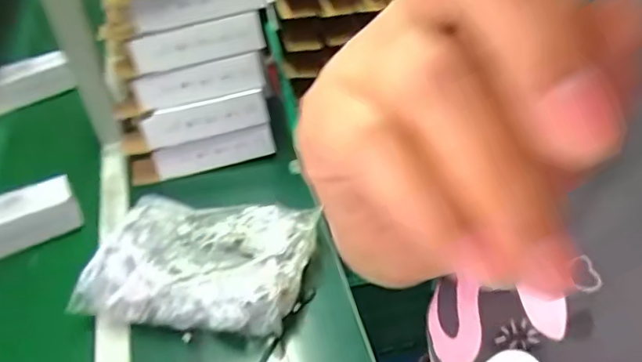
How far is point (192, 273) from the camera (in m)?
0.69
